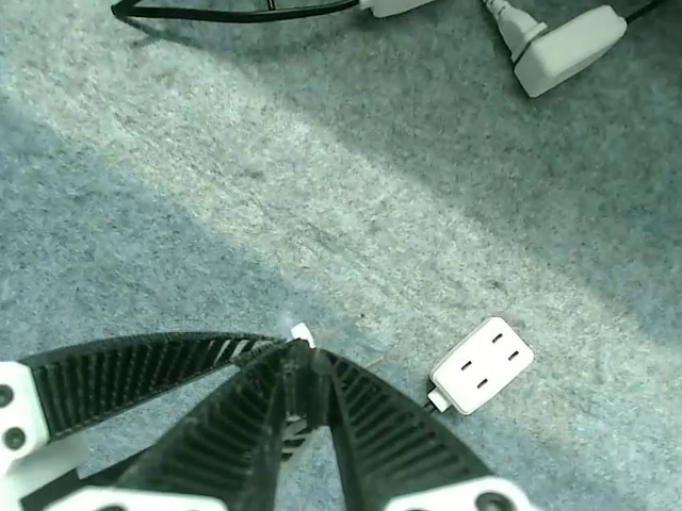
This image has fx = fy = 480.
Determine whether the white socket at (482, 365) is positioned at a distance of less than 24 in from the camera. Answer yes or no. yes
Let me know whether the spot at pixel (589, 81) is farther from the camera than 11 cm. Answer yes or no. yes
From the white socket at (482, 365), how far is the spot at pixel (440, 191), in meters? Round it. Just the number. 0.10
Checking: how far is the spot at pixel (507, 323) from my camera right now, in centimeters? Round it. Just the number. 27
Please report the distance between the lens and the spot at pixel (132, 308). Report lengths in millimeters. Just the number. 249
